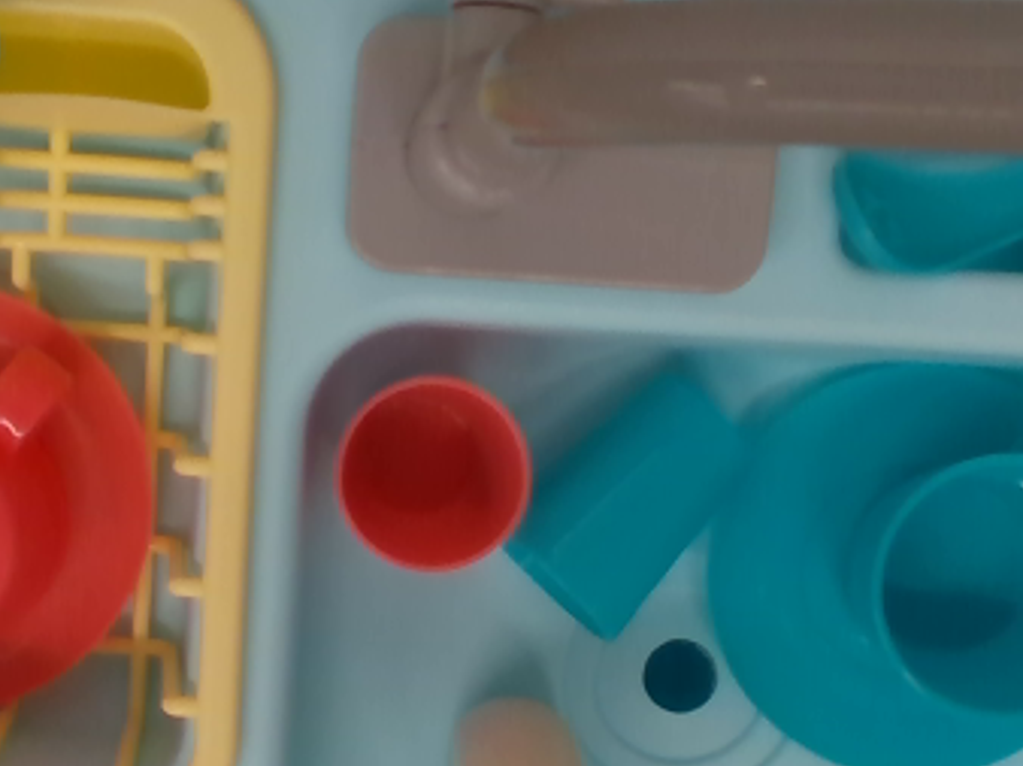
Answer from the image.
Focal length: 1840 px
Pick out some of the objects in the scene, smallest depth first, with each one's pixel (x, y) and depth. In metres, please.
- blue cup: [609, 519]; 0.420 m
- red cup: [434, 473]; 0.444 m

